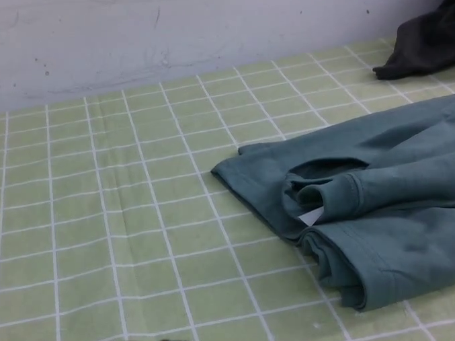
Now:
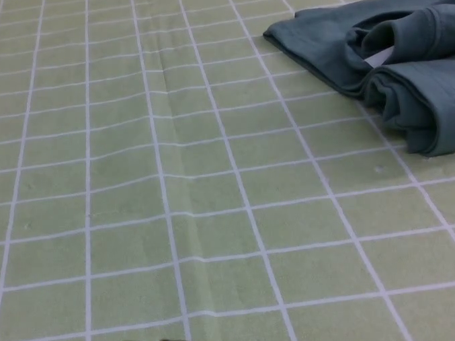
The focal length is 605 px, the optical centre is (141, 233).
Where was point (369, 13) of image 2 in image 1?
[303, 156]
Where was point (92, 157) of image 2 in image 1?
[61, 311]
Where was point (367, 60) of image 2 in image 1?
[301, 217]
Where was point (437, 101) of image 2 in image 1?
[363, 269]
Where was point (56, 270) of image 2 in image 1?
out of view
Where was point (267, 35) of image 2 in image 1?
[214, 173]
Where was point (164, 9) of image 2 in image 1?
[120, 140]
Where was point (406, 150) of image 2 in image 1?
[341, 303]
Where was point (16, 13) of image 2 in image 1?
out of view
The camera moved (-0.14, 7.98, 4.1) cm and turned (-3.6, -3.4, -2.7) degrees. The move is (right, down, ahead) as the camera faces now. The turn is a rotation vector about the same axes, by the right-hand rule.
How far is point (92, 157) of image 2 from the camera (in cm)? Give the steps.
Match in image 1: (61, 311)
Lens distortion: small
With the camera's turn undone = (61, 311) rotated by (3.6, 3.4, 2.7) degrees = (95, 269)
Parallax in y = 269 - 157 = 112 px
Pixels from centre = 269 - 233 = 36 px
Depth = (focal length * move down - pixels from centre * move ahead) / parallax = (605 * 7.98 - 36 * 4.1) / 112 = (4827.9 - 147.6) / 112 = 4680.3 / 112 = 41.8 cm
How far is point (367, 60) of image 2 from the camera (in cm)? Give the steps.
Match in image 1: (301, 217)
Lens distortion: small
With the camera's turn undone = (301, 217) rotated by (3.6, 3.4, 2.7) degrees = (342, 187)
Parallax in y = 187 - 60 = 127 px
Pixels from centre = 187 - 233 = -46 px
Depth = (focal length * move down - pixels from centre * move ahead) / parallax = (605 * 7.98 - (-46) * 4.1) / 127 = (4827.9 - (-188.6)) / 127 = 5016.5 / 127 = 39.5 cm
